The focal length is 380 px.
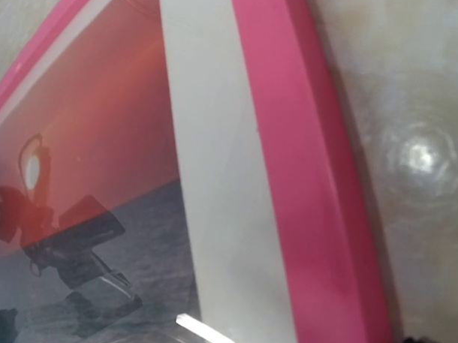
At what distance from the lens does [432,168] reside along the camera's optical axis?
0.098 m

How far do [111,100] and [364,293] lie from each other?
0.162m

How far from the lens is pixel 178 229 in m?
0.159

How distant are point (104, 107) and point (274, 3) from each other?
121 mm

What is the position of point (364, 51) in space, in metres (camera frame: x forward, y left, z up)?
(0.115, -0.043, 0.038)

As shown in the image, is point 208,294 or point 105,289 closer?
point 208,294

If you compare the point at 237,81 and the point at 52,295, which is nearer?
the point at 237,81

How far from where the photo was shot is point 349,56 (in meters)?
0.118

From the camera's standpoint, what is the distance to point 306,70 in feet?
0.363

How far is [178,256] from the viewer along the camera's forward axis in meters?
0.157

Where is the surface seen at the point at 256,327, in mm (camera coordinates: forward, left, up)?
(124, -10, -53)

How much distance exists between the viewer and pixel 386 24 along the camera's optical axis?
11.1 centimetres

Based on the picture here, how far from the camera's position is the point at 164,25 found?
177 mm

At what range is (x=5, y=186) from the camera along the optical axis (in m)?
0.305

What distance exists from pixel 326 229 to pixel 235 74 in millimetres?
70

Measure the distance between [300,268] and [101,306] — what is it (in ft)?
0.421

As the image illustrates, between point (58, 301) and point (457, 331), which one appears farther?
point (58, 301)
